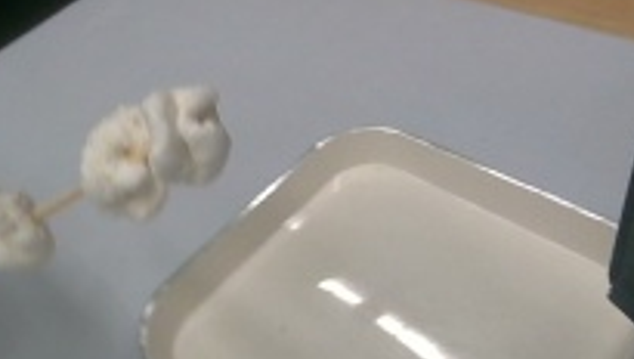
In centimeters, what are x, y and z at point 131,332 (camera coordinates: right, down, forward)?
(-8.1, 6.6, 28.8)

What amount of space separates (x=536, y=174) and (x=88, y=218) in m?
0.216

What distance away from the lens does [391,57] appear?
0.381 m

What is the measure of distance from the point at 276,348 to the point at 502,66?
7.38 inches

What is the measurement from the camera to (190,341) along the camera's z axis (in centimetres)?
27.7

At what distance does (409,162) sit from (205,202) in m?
0.100

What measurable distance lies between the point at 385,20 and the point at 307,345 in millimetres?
216

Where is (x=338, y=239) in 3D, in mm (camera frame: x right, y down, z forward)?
(8, 26, 300)

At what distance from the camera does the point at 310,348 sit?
10.52 inches

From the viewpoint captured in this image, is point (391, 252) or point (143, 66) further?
point (143, 66)

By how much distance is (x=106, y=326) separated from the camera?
0.293m

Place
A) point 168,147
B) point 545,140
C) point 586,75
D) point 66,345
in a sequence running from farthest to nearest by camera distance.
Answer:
point 586,75
point 545,140
point 66,345
point 168,147

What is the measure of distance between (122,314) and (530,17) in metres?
0.265

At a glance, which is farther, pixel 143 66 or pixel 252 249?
pixel 143 66

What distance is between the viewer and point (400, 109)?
13.81 inches

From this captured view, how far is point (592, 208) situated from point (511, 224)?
32 millimetres

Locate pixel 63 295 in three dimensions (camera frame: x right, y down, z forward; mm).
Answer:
(-120, 55, 308)

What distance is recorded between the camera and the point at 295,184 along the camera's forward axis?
31.0 centimetres

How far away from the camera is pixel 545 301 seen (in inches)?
10.37

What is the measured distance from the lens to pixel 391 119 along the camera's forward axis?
347mm

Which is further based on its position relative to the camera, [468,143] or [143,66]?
[143,66]

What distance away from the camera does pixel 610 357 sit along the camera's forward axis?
0.244 m

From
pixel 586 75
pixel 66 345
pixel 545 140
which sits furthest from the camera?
pixel 586 75
